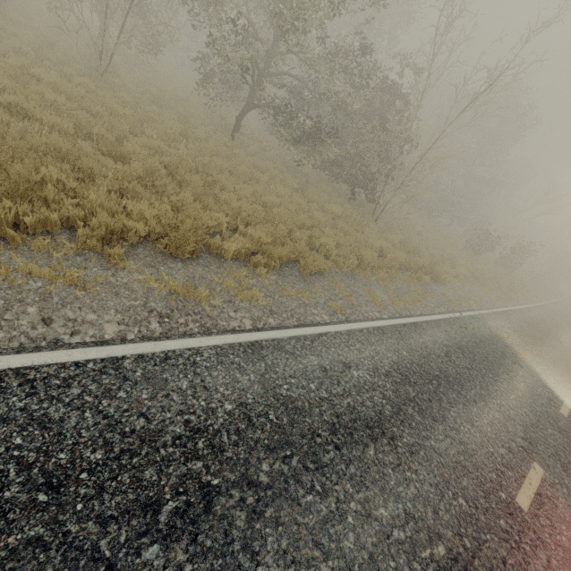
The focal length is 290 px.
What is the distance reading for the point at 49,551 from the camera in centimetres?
188

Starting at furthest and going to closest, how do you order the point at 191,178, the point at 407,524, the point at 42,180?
the point at 191,178 → the point at 42,180 → the point at 407,524

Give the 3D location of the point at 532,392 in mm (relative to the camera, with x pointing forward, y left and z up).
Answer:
(7569, -6518, -2830)

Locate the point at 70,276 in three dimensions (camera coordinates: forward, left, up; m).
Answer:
(3.81, 2.87, 0.11)

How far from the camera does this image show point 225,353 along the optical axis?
155 inches

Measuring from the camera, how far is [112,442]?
2.51 metres

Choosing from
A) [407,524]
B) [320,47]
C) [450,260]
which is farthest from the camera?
[320,47]

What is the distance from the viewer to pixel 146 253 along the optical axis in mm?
5078

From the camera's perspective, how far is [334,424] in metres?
3.76

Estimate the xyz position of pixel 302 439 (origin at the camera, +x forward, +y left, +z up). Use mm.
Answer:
(3374, -206, -1821)

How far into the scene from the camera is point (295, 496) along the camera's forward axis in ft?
9.30

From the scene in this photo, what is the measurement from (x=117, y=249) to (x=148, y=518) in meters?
3.61

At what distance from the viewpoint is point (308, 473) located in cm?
307

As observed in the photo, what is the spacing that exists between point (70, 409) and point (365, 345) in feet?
15.6

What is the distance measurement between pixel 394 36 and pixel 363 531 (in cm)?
3459

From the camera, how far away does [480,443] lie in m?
4.84

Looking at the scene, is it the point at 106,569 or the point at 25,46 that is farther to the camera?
the point at 25,46

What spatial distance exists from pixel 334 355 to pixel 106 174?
6.15m

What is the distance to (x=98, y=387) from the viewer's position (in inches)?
112

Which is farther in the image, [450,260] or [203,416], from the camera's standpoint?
[450,260]

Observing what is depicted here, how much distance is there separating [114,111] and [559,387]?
652 inches

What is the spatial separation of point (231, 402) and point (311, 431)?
3.45 feet

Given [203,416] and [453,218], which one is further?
[453,218]
